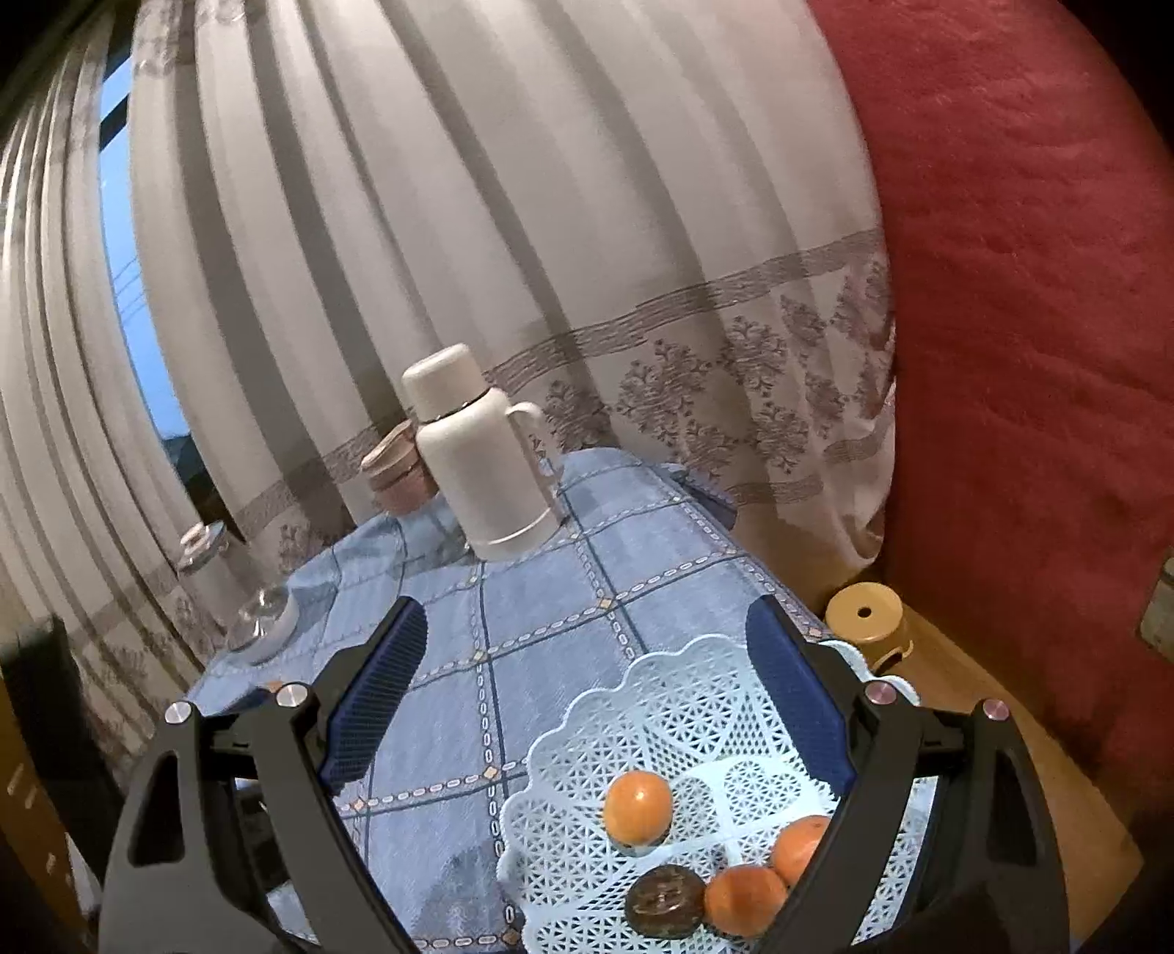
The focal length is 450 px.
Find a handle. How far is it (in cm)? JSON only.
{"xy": [523, 415], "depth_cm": 49.6}
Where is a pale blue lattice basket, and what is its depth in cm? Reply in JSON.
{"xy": [690, 717], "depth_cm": 24.4}
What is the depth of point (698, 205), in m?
0.635
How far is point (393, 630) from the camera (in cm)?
9.6
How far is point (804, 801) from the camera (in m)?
0.177
